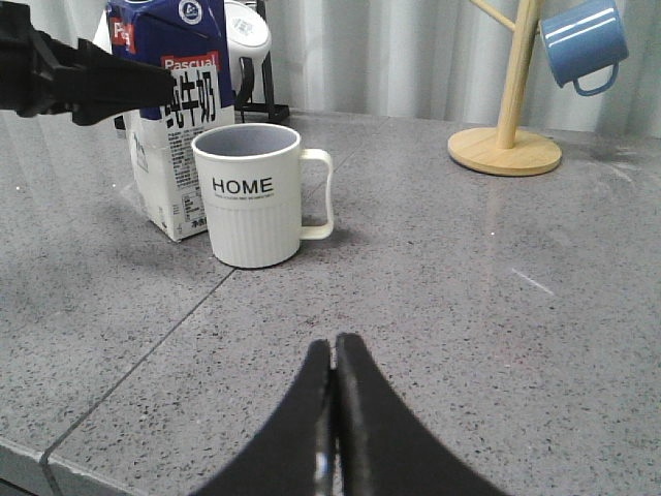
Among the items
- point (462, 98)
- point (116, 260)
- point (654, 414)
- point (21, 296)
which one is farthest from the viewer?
point (462, 98)

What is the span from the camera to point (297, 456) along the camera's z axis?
70 millimetres

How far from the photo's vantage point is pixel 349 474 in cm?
7.5

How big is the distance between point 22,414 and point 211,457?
0.115 m

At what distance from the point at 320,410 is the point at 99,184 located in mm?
550

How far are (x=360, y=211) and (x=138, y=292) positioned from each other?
217mm

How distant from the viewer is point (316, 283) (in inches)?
15.31

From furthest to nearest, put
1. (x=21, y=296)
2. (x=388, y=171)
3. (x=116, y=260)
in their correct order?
(x=388, y=171) → (x=116, y=260) → (x=21, y=296)

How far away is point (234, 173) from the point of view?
0.360 meters

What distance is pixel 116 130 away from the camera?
2.391ft

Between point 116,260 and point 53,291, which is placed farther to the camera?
point 116,260

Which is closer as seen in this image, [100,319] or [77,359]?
[77,359]

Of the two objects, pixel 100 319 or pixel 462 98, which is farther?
pixel 462 98

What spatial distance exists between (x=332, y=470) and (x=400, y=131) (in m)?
0.668

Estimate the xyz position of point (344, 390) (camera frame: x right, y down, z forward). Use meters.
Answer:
(0.003, 0.027, 0.089)

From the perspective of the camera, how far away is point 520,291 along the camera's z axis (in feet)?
1.227

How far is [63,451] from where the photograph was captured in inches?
10.40

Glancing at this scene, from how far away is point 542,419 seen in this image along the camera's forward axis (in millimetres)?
275

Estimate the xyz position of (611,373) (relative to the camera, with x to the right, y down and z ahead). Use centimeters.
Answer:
(16.8, 8.1, 30.3)

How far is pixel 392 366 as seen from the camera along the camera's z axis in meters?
0.311

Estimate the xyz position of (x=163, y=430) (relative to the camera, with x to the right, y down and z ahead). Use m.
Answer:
(-0.087, 0.104, 0.274)

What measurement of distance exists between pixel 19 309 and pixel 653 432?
0.408 metres

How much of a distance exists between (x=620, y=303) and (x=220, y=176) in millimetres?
296
